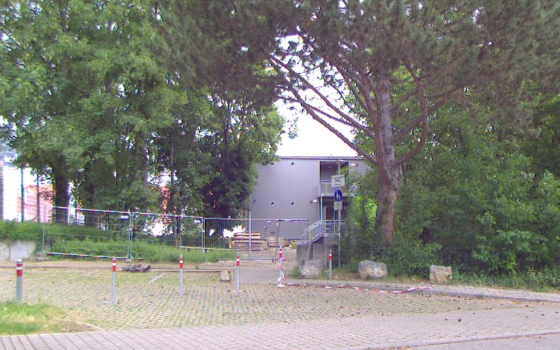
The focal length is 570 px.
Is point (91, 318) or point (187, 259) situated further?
point (187, 259)

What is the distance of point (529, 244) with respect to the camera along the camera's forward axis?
17.3 m

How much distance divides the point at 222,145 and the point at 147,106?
16.4 m

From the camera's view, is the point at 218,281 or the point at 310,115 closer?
the point at 218,281

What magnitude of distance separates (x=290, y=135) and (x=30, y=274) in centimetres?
2340

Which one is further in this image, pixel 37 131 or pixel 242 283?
pixel 37 131

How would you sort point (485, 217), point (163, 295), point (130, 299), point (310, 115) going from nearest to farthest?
point (130, 299) < point (163, 295) < point (485, 217) < point (310, 115)

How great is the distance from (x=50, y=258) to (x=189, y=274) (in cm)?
781

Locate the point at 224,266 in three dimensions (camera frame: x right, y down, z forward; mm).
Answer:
(-1993, 3161, 20159)

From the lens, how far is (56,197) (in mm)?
29295

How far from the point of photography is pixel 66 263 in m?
20.1

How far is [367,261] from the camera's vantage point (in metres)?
17.0

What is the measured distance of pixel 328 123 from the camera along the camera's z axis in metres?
18.2

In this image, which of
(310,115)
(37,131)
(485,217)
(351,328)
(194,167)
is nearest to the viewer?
(351,328)

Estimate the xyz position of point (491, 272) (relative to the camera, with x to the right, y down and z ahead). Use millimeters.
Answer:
(6642, 2919, 17689)

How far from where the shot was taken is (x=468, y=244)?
721 inches

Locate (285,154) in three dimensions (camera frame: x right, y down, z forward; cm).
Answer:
(48, -167, 5031)

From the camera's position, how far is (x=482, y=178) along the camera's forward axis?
18270mm

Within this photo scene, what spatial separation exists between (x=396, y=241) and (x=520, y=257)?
3857mm

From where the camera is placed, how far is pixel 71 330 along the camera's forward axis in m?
8.49

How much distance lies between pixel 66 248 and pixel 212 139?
19.9m

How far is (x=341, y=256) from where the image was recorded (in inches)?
816

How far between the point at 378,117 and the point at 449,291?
6.41 m
